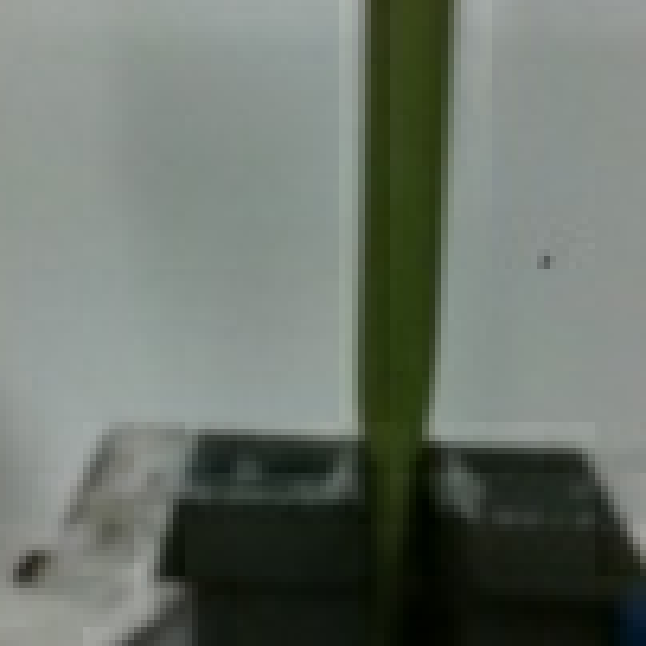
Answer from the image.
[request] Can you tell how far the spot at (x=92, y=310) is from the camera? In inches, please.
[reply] approximately 10.7 in
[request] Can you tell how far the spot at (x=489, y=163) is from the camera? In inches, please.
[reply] approximately 10.3 in
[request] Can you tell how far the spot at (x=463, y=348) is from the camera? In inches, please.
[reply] approximately 11.1 in
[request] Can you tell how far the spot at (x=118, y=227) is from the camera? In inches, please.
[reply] approximately 10.4 in
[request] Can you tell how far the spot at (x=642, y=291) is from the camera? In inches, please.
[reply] approximately 10.9 in
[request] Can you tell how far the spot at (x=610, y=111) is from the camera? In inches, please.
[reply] approximately 10.2 in
